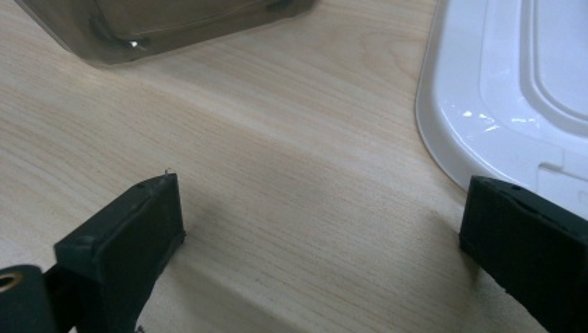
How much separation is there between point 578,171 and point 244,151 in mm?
112

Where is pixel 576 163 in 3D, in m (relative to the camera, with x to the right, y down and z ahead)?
(0.093, -0.001, 0.098)

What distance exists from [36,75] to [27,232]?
7.4 cm

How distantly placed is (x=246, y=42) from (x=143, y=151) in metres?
0.07

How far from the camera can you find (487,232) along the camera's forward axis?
75 mm

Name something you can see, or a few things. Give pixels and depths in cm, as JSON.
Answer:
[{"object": "lid", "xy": [513, 90], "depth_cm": 11.4}]

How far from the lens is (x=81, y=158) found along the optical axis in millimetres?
112

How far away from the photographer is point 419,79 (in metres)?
0.13

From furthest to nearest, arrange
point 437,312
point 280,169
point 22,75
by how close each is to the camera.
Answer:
point 22,75 > point 280,169 > point 437,312

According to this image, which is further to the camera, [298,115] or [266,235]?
[298,115]

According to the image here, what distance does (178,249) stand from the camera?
0.10m

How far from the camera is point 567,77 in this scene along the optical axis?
115mm

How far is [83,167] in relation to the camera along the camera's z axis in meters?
0.11

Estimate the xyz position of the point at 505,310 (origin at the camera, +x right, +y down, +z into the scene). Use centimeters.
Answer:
(6.2, 4.2, 8.8)

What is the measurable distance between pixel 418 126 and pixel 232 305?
0.303ft

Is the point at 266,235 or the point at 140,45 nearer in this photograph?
the point at 266,235

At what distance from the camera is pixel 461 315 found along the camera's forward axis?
87 mm

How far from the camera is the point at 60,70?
0.13 meters
